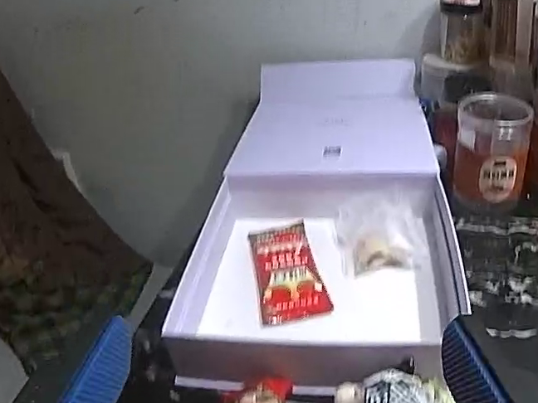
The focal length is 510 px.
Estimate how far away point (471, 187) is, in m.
0.527
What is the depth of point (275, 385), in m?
0.349
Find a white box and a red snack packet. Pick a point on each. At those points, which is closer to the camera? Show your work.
White box: pixel (331, 132), depth: about 60.1 cm
Red snack packet: pixel (290, 285), depth: about 44.9 cm
Depths: 44.9 < 60.1
Closer: red snack packet
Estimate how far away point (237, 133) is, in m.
0.845
